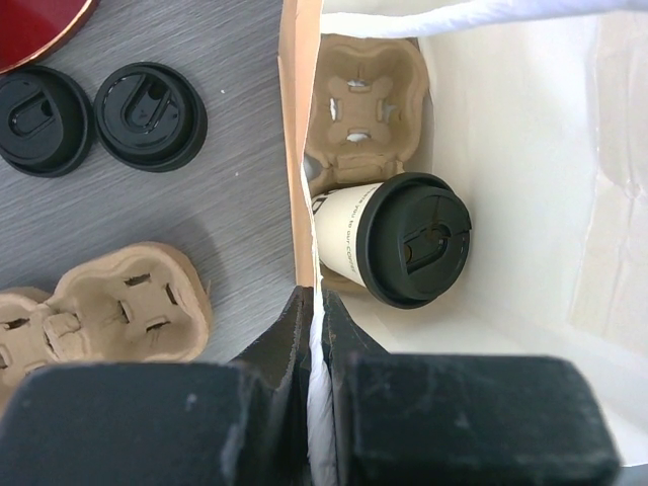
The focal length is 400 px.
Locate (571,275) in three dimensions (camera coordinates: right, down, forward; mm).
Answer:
(122, 15, 195)

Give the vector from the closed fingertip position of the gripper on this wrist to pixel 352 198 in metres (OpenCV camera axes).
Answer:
(0.020, -0.045, 0.086)

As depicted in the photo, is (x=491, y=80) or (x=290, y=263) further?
(x=290, y=263)

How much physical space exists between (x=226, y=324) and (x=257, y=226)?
99 mm

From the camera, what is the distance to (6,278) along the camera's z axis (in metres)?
0.353

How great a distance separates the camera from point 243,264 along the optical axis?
1.230 ft

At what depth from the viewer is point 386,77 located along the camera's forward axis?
281 mm

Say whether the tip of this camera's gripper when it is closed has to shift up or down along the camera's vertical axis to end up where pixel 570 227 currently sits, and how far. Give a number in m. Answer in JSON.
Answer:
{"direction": "up", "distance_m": 0.027}

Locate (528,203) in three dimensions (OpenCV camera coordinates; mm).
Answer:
(109, -23, 212)

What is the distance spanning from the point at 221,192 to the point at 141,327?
13.8cm

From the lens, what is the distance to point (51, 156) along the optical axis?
311mm

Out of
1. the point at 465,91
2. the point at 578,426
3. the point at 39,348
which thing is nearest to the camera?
the point at 578,426

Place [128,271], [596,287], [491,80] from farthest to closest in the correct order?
[128,271], [491,80], [596,287]

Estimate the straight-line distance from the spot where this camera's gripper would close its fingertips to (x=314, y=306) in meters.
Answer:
0.030

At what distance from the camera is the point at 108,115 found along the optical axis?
0.315 metres

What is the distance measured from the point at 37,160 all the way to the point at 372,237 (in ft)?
0.917

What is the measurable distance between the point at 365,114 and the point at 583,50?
0.140 m

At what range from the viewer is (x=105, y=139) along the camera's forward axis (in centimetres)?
32.5

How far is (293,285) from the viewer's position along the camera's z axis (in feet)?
1.255

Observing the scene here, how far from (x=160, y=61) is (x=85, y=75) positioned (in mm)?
64

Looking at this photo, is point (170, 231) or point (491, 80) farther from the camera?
point (170, 231)

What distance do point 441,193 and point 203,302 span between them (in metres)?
0.206

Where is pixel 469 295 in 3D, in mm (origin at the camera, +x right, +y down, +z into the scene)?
(88, 31, 243)

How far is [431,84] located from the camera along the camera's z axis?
0.901ft

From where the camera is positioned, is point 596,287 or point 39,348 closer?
point 596,287

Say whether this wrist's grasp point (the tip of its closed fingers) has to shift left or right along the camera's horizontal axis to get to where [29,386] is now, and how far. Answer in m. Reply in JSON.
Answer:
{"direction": "left", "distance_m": 0.022}

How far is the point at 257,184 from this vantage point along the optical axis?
0.366 meters
